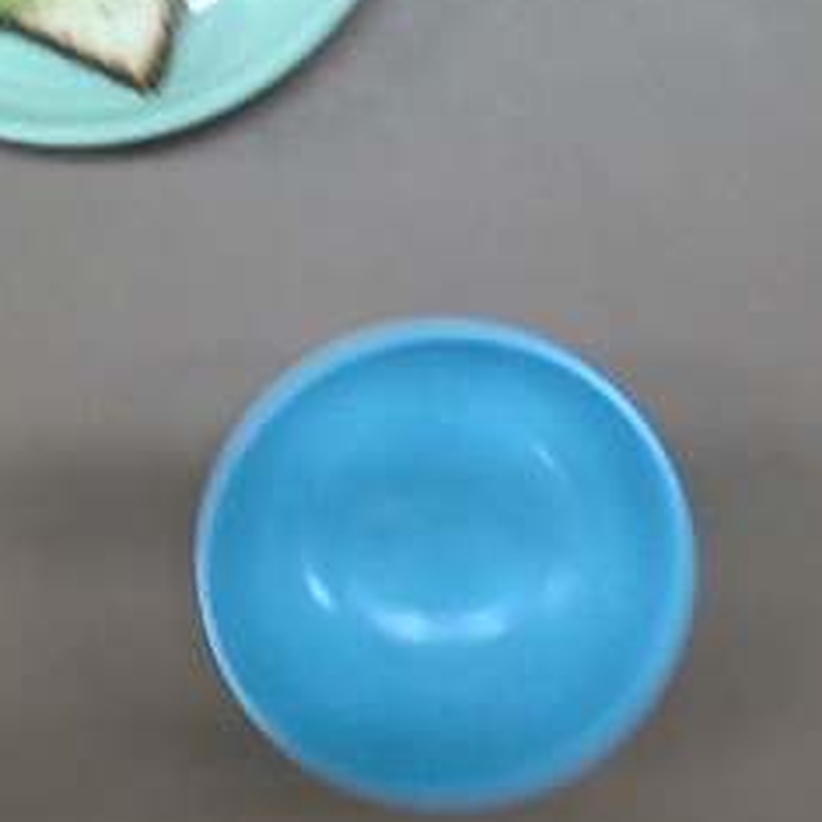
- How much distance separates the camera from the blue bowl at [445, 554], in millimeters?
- The camera is 409 millimeters from the blue bowl at [445, 554].
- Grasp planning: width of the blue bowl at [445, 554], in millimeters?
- 136 millimeters wide.
